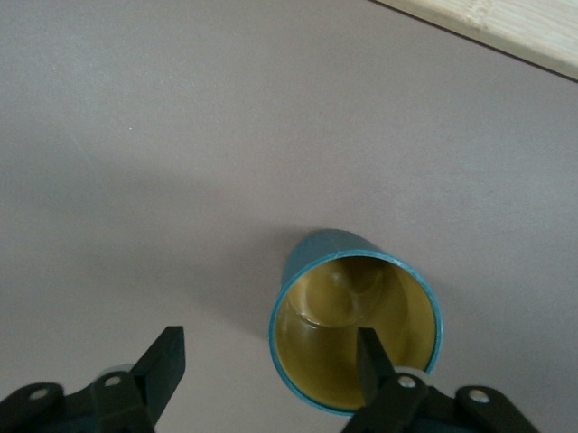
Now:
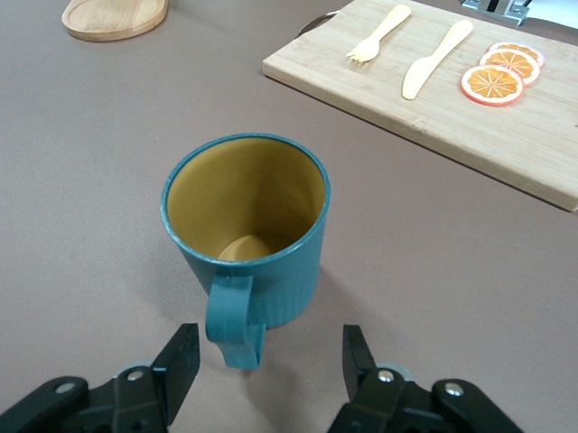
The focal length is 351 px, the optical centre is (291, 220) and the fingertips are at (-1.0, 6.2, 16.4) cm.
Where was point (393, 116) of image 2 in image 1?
[440, 8]
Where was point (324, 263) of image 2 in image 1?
[385, 249]
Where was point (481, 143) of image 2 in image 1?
[561, 33]
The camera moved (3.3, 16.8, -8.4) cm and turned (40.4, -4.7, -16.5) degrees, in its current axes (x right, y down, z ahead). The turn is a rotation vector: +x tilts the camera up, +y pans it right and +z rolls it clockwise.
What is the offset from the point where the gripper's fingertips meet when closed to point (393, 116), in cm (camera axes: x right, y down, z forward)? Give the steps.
Match in image 1: (440, 8)
Lens distortion: small
Corrected for the turn = (440, 8) rotated by (-40.4, 4.7, 16.5) degrees = (475, 322)
Shift in y = 322 - 116 = 206 px
Pixels from centre = 322 - 220 = 102 px
Depth = (focal length · move down - pixels from centre · move ahead) / shift = (351 · 16.8 - 102 · (-8.4)) / 206 = (5896.8 - (-856.8)) / 206 = 6753.6 / 206 = 32.8 cm
Right of the camera = (x - centre x) · depth / focal length = (393 - 291) · 32.8 / 351 = 9.5 cm
Down from the camera = (y - centre y) · depth / focal length = (116 - 220) · 32.8 / 351 = -9.7 cm
Offset = (right, down, depth) - fingertips = (9.5, -9.7, 32.8) - (-1.0, 6.2, 16.4) = (10.5, -15.9, 16.4) cm
Between the fingers? no
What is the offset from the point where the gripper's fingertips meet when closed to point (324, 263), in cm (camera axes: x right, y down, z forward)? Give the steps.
Match in image 1: (385, 249)
Lens distortion: small
Corrected for the turn = (385, 249) rotated by (-40.4, 4.7, 16.5) degrees = (402, 629)
Shift in y = 629 - 263 = 366 px
Pixels from centre = 629 - 220 = 409 px
Depth = (focal length · move down - pixels from centre · move ahead) / shift = (351 · 16.8 - 409 · (-8.4)) / 366 = (5896.8 - (-3435.6)) / 366 = 9332.4 / 366 = 25.5 cm
Right of the camera = (x - centre x) · depth / focal length = (324 - 291) · 25.5 / 351 = 2.4 cm
Down from the camera = (y - centre y) · depth / focal length = (263 - 220) · 25.5 / 351 = 3.1 cm
Offset = (right, down, depth) - fingertips = (2.4, 3.1, 25.5) - (-1.0, 6.2, 16.4) = (3.4, -3.1, 9.1) cm
Between the fingers? no
